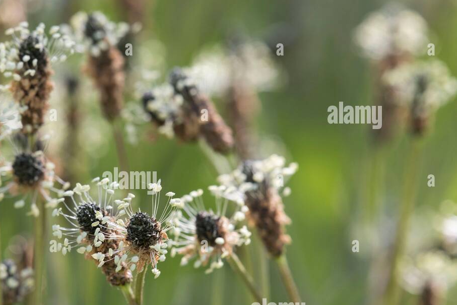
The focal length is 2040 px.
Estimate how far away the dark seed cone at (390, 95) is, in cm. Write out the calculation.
Edge pixels: (394, 55), (385, 144)
Real span: about 2.5 cm
Apparent span = sqrt((394 - 385)^2 + (144 - 55)^2) = 89 px
Depth = focal length * real span / apparent span = 2040 * 2.5 / 89 = 57.3 cm
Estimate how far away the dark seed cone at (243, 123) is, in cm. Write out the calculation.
Edge pixels: (243, 86), (243, 161)
Real span: about 2.1 cm
Apparent span = 161 - 86 = 75 px
Depth = focal length * real span / apparent span = 2040 * 2.1 / 75 = 57.1 cm
